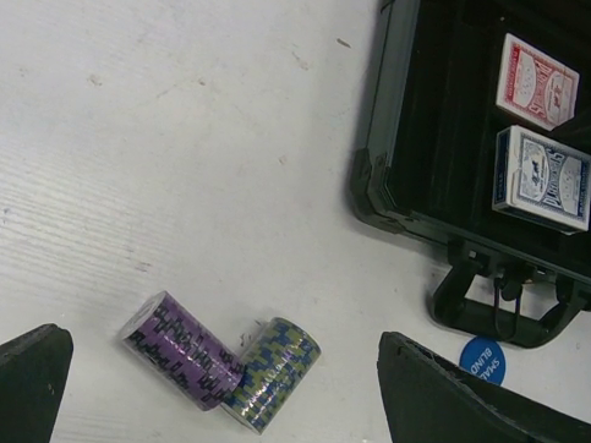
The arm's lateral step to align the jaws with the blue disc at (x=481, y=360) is 8 inches right.
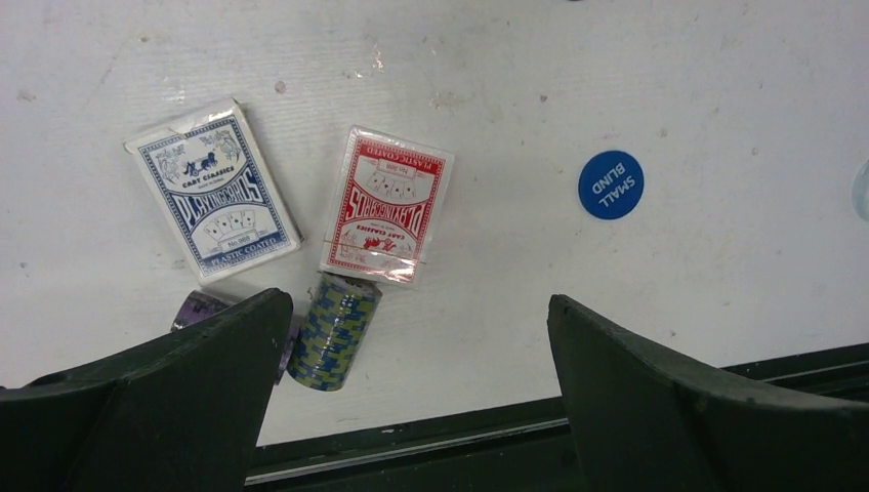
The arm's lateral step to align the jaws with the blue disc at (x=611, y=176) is 5 inches right.
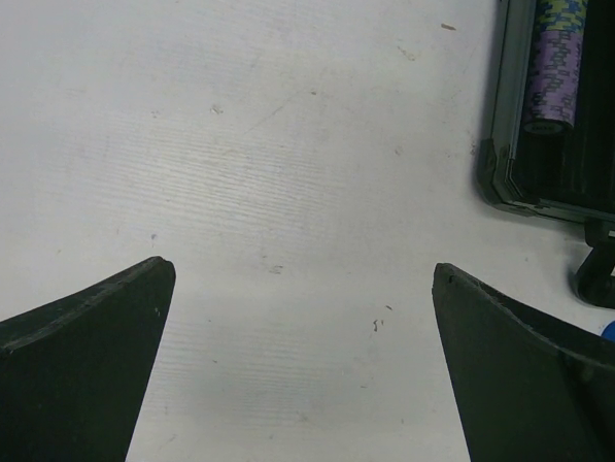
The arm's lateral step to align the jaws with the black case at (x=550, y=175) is 7 inches right.
